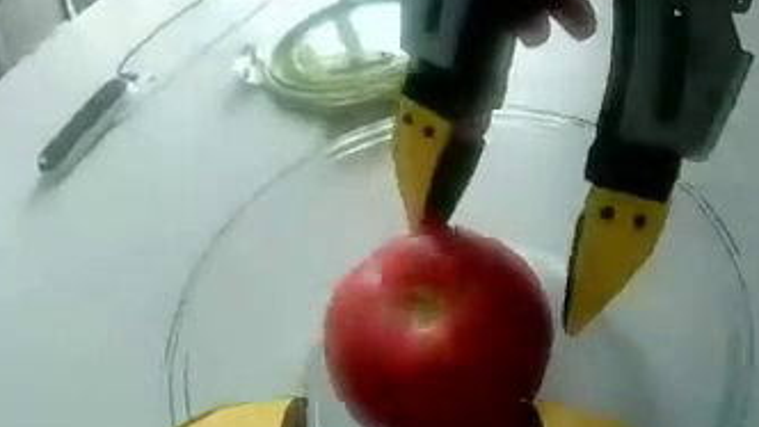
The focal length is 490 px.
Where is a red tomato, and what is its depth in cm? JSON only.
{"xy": [440, 334], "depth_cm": 12.1}
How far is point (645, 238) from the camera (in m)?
0.12
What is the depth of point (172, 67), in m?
0.43
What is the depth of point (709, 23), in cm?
8.6
